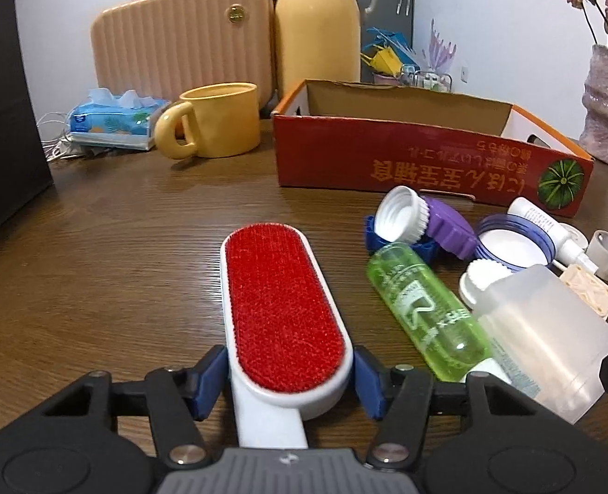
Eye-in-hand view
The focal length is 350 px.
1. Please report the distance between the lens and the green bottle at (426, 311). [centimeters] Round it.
approx. 16 cm
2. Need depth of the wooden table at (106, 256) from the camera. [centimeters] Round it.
approx. 24 cm
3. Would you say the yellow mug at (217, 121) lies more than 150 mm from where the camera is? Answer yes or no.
yes
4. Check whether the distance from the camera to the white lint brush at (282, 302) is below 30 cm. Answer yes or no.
yes
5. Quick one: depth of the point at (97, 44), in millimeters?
approx. 429 mm
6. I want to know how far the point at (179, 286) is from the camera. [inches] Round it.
approx. 8 in
